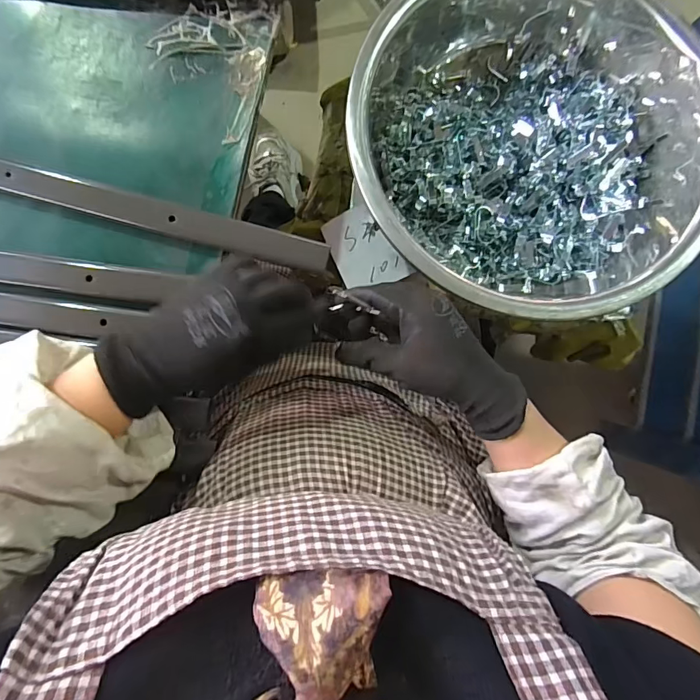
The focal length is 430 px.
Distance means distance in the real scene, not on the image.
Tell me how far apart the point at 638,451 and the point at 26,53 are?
1.195 meters

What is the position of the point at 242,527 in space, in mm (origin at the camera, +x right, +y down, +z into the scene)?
(-54, 88, 219)

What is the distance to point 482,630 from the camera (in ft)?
0.637

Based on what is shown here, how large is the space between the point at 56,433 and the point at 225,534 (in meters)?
0.129

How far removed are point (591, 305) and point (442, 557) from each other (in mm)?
307

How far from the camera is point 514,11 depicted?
1.607 feet

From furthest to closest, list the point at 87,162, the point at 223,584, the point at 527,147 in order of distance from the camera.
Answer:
the point at 527,147, the point at 87,162, the point at 223,584

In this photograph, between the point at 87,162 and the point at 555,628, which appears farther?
the point at 87,162

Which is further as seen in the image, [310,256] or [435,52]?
[435,52]

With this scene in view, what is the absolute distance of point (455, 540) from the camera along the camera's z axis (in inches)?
9.13

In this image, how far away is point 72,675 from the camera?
0.167 meters

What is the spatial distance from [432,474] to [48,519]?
0.271 m

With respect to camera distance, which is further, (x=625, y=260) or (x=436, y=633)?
(x=625, y=260)

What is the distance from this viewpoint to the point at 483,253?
19.50 inches

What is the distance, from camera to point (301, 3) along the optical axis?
39.71 inches

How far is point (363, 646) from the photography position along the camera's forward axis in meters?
0.170

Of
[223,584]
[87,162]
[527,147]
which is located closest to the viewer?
[223,584]

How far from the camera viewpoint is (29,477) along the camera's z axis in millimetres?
253

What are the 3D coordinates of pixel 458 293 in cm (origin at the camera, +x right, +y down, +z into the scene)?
(10.4, -5.5, 40.9)

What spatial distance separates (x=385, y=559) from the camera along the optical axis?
20.5 centimetres

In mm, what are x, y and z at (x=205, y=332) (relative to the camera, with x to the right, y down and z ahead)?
(-96, -12, 281)

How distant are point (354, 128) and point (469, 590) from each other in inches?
15.34

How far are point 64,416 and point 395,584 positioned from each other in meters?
0.214
